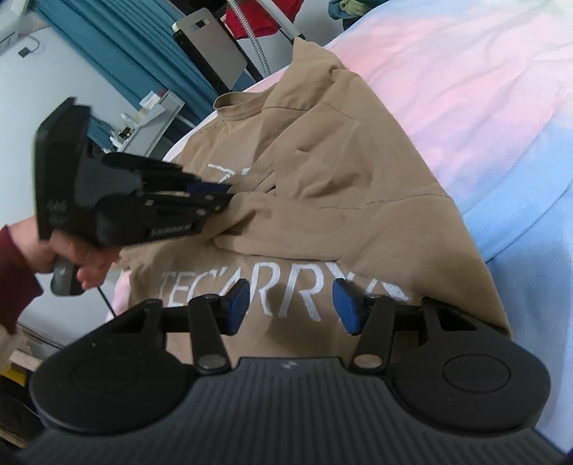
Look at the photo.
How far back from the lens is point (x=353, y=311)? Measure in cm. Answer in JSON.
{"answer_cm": 9.6}
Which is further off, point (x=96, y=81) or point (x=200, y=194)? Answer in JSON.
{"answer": "point (x=96, y=81)"}
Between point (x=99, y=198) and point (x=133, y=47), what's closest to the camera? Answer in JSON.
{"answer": "point (x=99, y=198)"}
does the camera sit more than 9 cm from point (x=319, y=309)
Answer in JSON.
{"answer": true}
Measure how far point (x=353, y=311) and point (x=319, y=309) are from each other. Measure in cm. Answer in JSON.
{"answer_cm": 6.8}
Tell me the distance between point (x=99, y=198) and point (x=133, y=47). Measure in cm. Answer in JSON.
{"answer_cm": 205.0}
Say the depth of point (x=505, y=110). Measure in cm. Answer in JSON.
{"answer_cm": 14.1}
